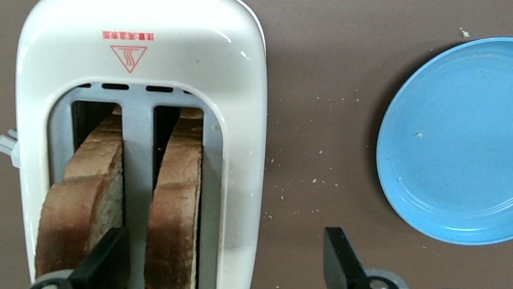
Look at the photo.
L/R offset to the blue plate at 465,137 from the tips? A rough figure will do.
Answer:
Right by 21 centimetres
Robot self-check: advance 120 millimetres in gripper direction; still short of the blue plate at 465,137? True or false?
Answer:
True
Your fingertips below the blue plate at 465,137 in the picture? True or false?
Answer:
True
